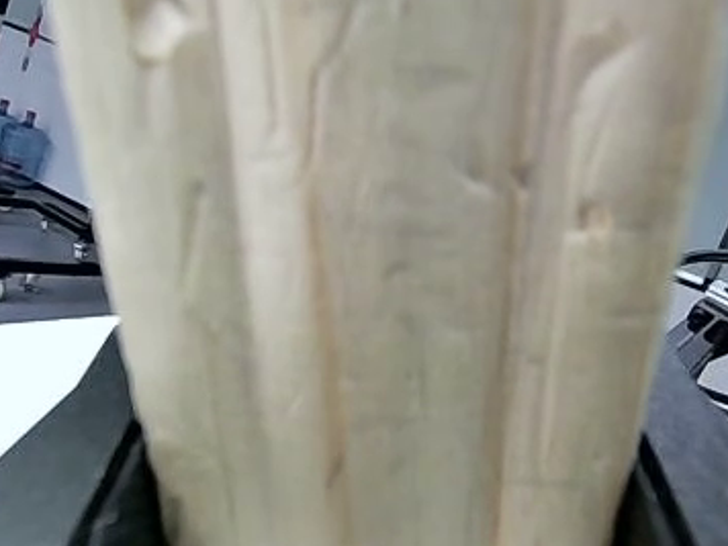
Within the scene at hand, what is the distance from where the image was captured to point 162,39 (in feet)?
0.14

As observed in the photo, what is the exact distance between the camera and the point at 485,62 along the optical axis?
42mm

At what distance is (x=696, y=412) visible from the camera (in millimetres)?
64

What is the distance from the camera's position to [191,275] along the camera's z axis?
52 mm

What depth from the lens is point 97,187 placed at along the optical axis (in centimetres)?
5.0

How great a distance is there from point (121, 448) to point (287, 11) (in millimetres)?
44

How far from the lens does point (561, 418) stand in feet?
0.18

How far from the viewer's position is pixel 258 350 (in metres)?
0.05

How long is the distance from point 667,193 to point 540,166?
1.0 cm

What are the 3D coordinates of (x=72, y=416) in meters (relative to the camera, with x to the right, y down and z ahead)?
(-0.029, 0.014, 0.065)

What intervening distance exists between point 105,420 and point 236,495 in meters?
0.02

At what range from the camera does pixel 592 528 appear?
0.06 meters

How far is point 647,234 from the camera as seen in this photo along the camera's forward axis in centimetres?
4.7

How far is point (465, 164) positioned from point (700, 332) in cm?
19.2

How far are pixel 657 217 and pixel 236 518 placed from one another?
4.7cm

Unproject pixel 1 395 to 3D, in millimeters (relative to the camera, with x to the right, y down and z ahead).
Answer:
(-222, 74, 402)

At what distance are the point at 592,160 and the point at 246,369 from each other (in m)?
0.03

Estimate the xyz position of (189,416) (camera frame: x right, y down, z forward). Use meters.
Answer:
(-0.016, 0.013, 0.058)
